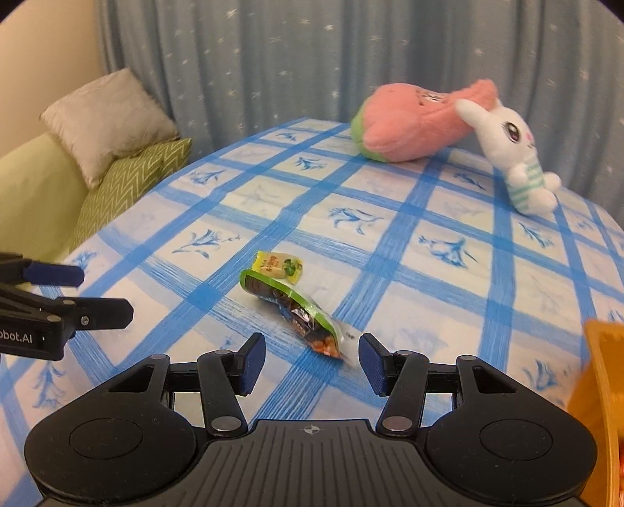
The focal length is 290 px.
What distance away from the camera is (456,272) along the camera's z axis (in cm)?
25.6

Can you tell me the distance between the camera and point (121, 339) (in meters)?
0.21

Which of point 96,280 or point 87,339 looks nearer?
point 87,339

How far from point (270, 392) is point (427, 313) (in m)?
0.14

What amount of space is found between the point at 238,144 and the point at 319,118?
28.2 centimetres

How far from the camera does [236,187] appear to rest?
1.259ft

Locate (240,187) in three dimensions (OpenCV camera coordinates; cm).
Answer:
(-9.7, -11.3, 38.1)

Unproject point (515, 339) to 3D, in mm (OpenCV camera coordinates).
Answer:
(172, 58, 198)

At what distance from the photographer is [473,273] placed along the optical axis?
0.26m

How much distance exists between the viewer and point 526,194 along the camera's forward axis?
0.31m

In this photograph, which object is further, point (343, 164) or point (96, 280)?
point (343, 164)

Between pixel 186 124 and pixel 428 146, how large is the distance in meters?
0.92

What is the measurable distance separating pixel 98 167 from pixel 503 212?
3.510ft

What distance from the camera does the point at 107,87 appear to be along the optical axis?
0.75 metres

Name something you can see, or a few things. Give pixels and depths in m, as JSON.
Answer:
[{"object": "checked tablecloth", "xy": [429, 234], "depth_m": 0.299}, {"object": "yellow candy", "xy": [278, 266], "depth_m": 0.256}, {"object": "green snack packet", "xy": [291, 308], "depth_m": 0.202}]

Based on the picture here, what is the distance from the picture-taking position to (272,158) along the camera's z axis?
45.3 cm

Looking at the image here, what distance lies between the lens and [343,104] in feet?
2.09

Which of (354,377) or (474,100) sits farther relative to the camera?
(474,100)
